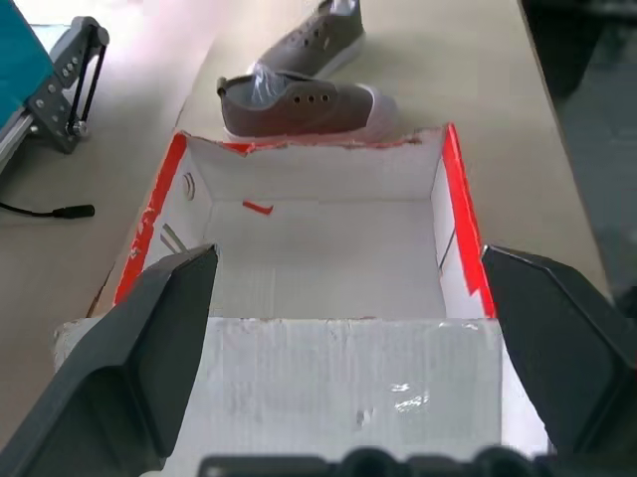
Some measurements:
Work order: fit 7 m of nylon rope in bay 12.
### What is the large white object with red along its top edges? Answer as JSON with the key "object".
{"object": "open box"}

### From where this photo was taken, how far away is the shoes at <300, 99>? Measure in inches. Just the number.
13.4

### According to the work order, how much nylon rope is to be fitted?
The work order calls for 7 m of nylon rope.

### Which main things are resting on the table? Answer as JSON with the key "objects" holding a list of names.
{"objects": ["open box", "pair of shoes", "black cable"]}

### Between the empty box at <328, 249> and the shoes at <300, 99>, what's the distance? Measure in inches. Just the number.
5.4

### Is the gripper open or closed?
The gripper is open.

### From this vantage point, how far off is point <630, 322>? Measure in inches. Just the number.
2.6

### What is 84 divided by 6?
84 divided by 6 is 14.

